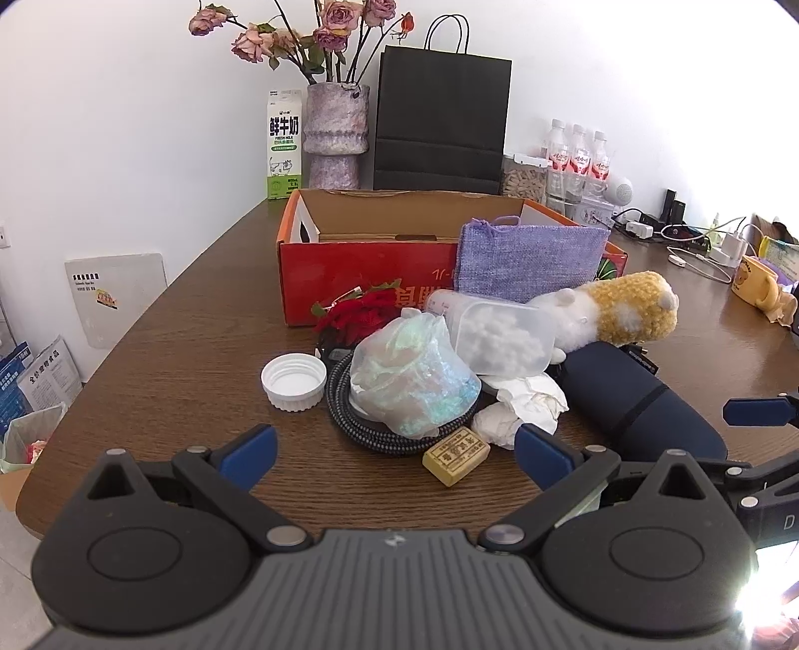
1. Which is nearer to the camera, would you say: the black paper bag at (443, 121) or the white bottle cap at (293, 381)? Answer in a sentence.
Between the black paper bag at (443, 121) and the white bottle cap at (293, 381), the one closer to the camera is the white bottle cap.
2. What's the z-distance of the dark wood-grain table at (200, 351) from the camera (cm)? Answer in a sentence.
The dark wood-grain table at (200, 351) has a depth from the camera of 26.3 centimetres.
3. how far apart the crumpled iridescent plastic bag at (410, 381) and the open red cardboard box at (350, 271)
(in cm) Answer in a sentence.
The actual distance between the crumpled iridescent plastic bag at (410, 381) and the open red cardboard box at (350, 271) is close to 13.4 centimetres.
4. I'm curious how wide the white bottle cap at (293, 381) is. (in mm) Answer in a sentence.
From the image, the width of the white bottle cap at (293, 381) is estimated at 40 millimetres.
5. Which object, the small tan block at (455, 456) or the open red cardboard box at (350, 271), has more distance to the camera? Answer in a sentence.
Between the small tan block at (455, 456) and the open red cardboard box at (350, 271), the object deeper in the scene is the open red cardboard box.
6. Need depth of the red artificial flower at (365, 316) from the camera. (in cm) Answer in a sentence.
The distance from the camera to the red artificial flower at (365, 316) is 25.9 centimetres.
